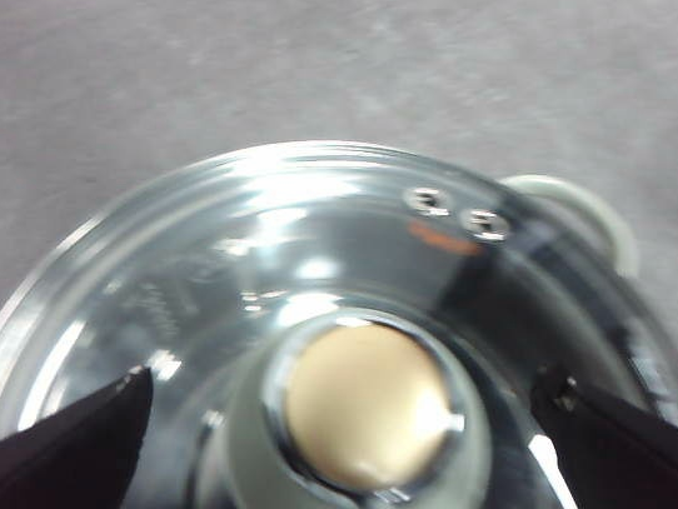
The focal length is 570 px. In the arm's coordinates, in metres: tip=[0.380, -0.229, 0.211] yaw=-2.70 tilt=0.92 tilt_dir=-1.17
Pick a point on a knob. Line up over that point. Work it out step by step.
Knob: pixel (369, 407)
Going straight down, the gripper lands at: (344, 389)
Offset right in the picture ≈ 0.006 m
Offset up in the picture ≈ -0.004 m
Picture right, in the arm's axes = (cos(yaw), sin(yaw)) = (cos(-2.70), sin(-2.70)) = (-0.904, -0.427)
Picture up, in the arm's axes = (-sin(yaw), cos(yaw)) = (0.427, -0.904)
Move = offset right × picture right + offset up × picture up = 0.006 × (-0.904, -0.427) + (-0.004) × (0.427, -0.904) = (-0.007, 0.001) m
Goal = tip + move = (0.380, -0.229) + (-0.007, 0.001) = (0.373, -0.228) m
Distance to move = √((-0.007)² + 0.001²) = 0.007 m
Already lined up (within 0.02 m)? 0.007 < 0.02, so yes
